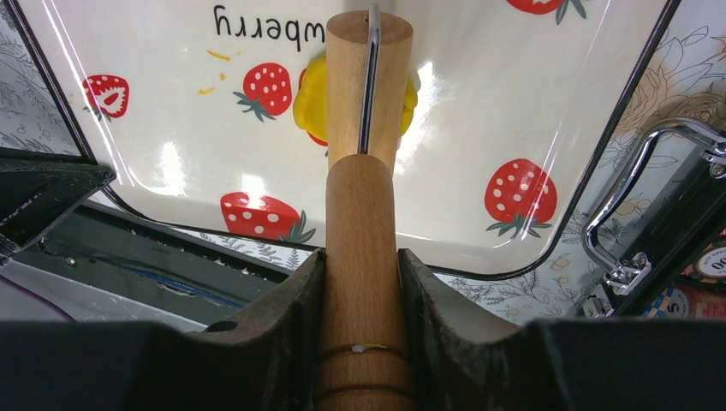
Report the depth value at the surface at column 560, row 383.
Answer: Roughly 34mm.
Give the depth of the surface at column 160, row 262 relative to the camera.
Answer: Roughly 377mm.
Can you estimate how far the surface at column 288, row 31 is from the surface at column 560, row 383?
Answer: Roughly 223mm.
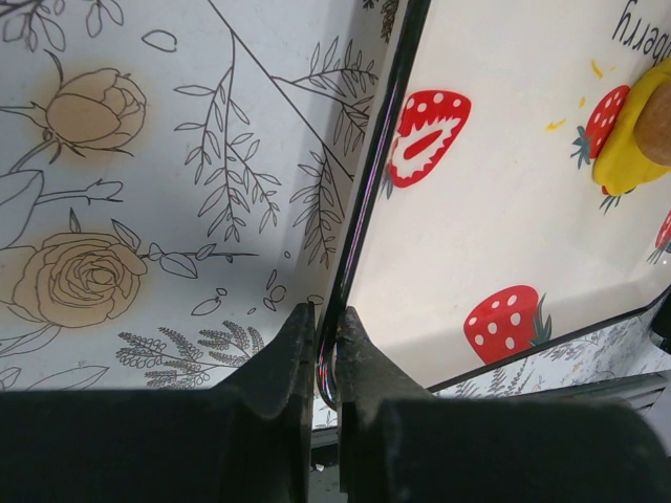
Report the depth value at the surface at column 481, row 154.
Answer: Roughly 169mm.
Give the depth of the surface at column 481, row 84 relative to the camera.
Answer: Roughly 152mm.
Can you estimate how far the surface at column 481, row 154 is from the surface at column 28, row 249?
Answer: Roughly 146mm.
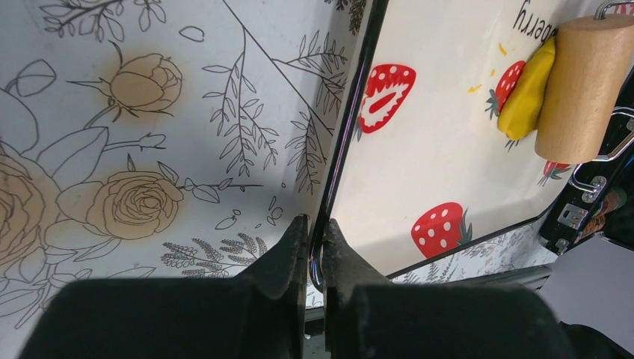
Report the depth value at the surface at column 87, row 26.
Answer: Roughly 79mm.
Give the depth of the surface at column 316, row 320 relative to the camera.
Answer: Roughly 199mm.
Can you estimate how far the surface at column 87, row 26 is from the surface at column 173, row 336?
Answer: Roughly 84mm.
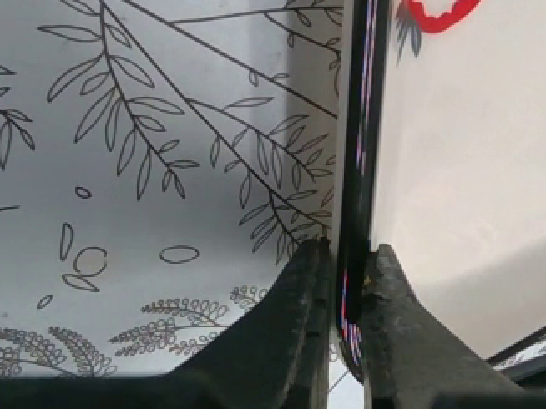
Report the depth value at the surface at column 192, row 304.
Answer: Roughly 144mm.
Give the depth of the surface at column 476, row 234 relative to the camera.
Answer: Roughly 179mm.
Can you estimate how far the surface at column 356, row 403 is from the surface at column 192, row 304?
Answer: Roughly 65mm.
